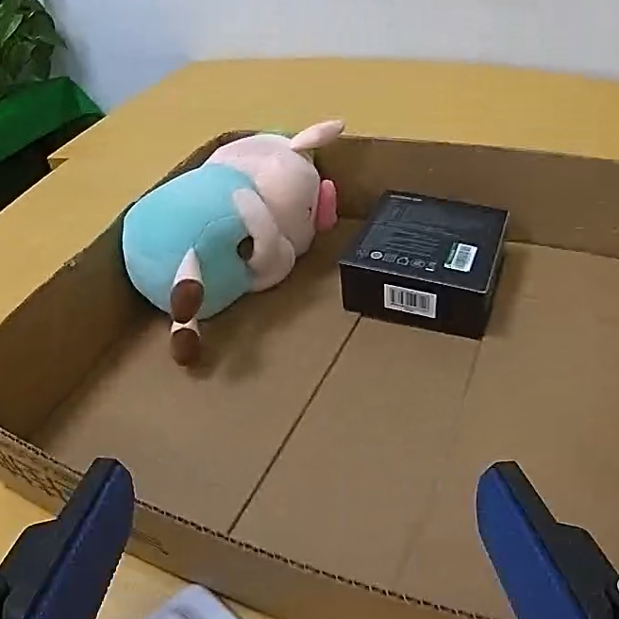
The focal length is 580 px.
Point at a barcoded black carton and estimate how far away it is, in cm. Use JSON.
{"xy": [424, 263], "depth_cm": 37.7}
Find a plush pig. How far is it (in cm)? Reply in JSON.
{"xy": [225, 229], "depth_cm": 37.6}
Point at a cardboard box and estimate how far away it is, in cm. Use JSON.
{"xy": [303, 472], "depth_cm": 32.4}
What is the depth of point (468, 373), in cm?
36.0
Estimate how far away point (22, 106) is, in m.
1.095
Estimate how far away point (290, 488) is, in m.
0.317
